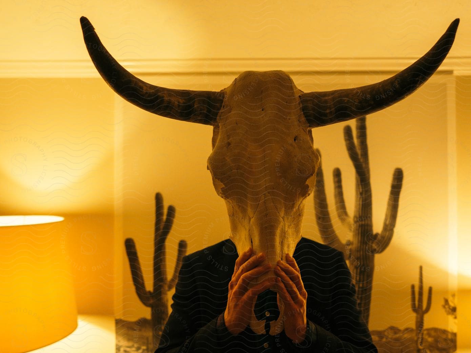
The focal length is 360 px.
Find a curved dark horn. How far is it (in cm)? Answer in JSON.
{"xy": [376, 91], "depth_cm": 76.1}
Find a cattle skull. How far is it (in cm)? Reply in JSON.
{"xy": [263, 139], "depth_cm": 70.9}
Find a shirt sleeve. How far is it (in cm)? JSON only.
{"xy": [341, 343], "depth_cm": 90.3}
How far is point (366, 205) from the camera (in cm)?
113.5
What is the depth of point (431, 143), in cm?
111.7
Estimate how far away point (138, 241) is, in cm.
110.4
